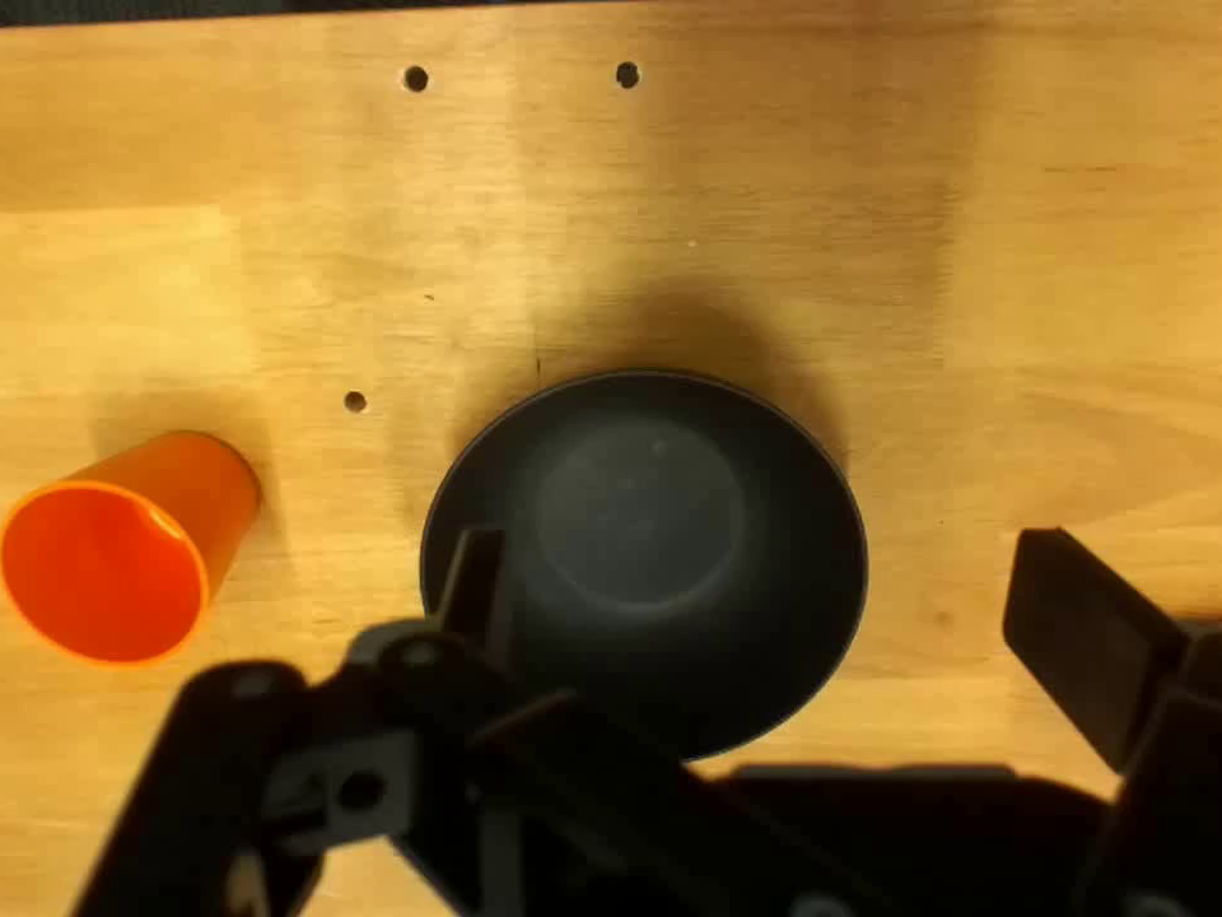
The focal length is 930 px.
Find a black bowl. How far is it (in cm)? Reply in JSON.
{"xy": [651, 511], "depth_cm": 41.5}
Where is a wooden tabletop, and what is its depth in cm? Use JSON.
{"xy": [1110, 320], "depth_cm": 38.0}
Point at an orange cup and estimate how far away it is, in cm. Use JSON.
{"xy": [141, 547], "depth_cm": 40.8}
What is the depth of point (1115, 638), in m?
0.129
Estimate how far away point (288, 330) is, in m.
0.391
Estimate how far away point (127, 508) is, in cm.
40.6
